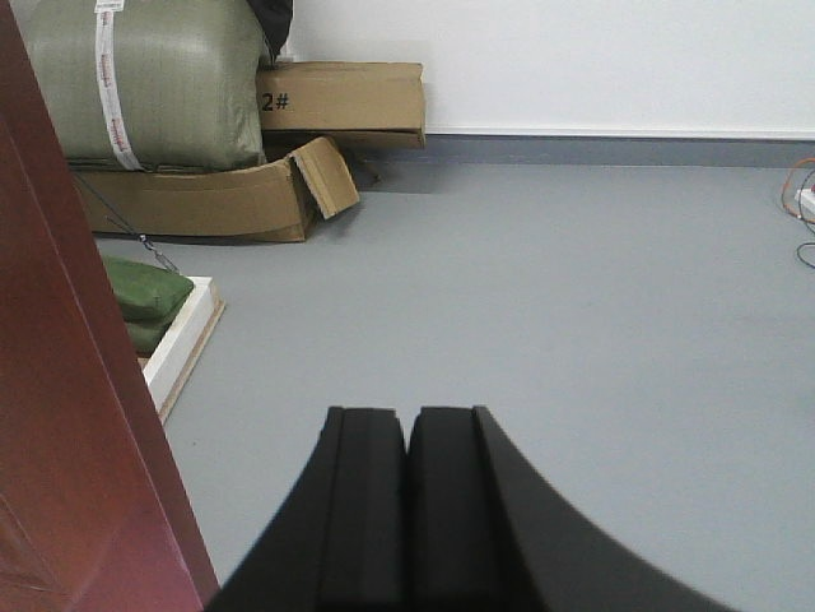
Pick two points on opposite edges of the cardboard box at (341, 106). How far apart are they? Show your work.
Actual size ≈ 27.7 cm
Endpoints: (341, 63), (341, 145)
Apparent size = 145 - 63 = 82 px
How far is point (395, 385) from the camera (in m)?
1.410
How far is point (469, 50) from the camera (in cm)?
208.4
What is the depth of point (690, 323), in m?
1.566
